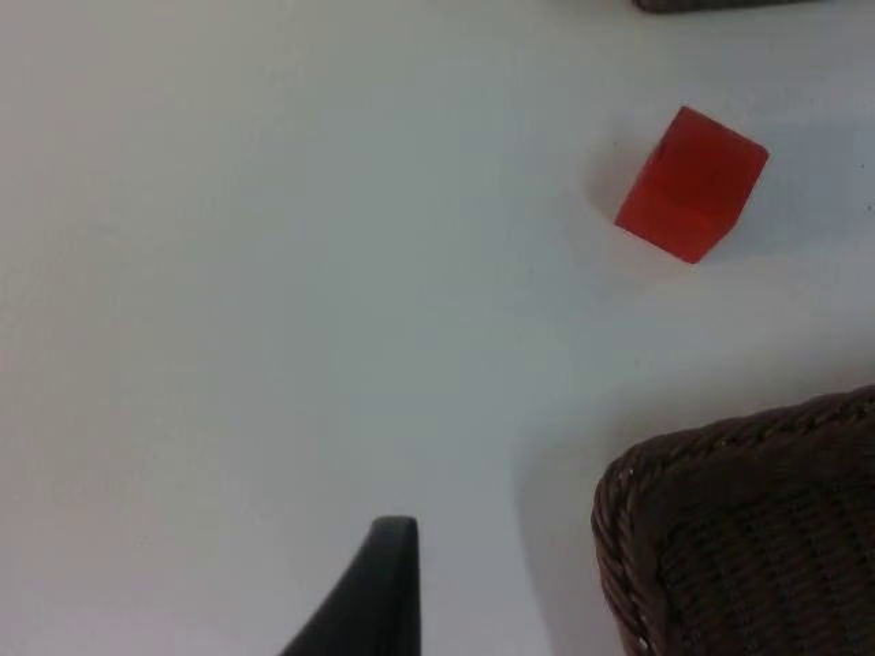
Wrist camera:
[request] Quick check: width of the red cube, in centimetres? Digits only.
[reply] 5.1
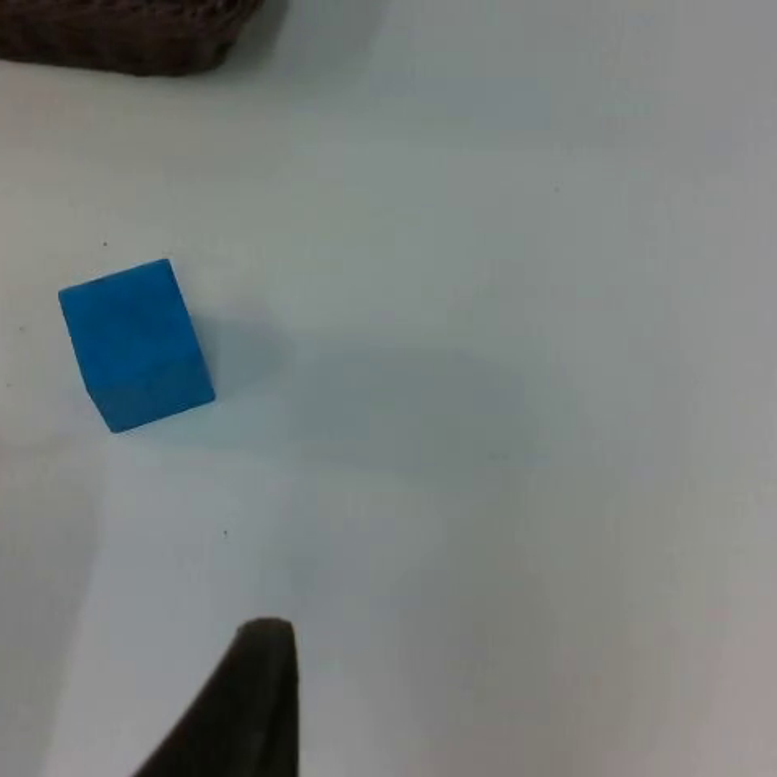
[request] Quick check: width of the blue cube, in centimetres? Digits only.
[reply] 4.7
